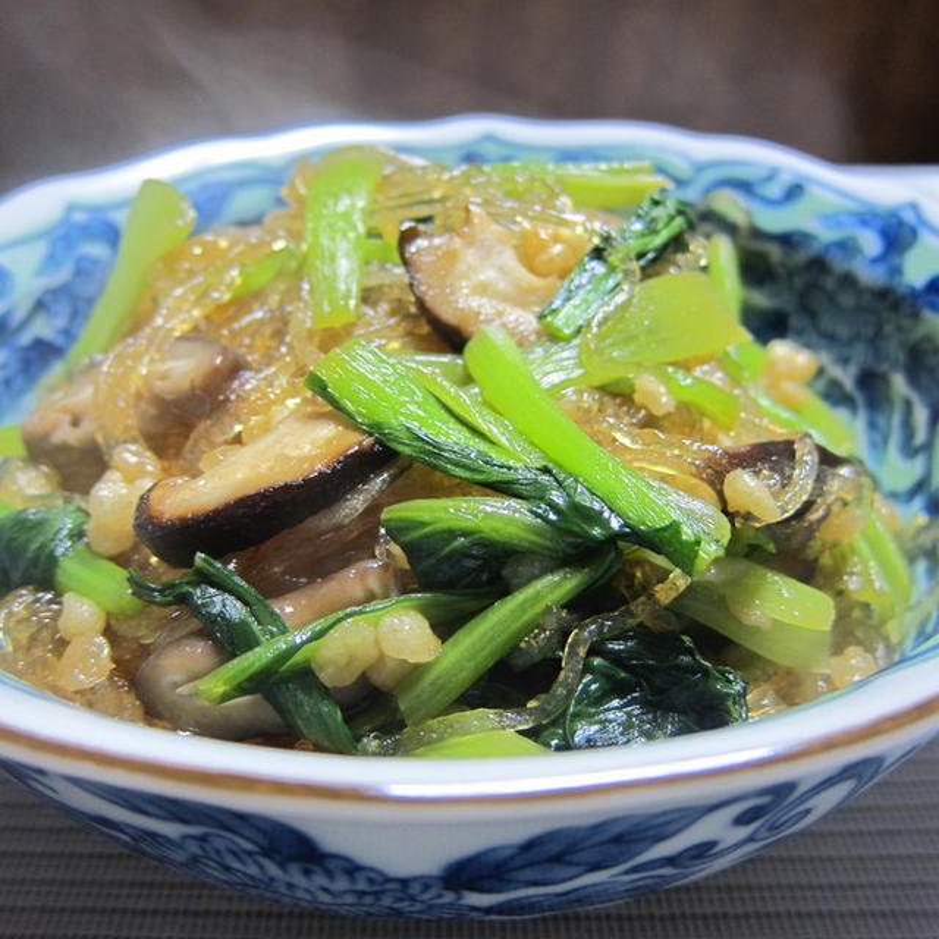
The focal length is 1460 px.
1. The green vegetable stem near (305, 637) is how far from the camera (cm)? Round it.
19 cm.
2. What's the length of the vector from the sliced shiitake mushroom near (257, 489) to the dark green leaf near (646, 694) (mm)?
60 mm.
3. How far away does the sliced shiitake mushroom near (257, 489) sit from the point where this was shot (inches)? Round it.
8 in.
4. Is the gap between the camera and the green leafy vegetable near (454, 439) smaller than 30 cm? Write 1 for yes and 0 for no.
1
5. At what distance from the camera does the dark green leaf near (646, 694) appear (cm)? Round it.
20 cm.
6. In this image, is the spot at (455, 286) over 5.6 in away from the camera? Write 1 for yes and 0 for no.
1
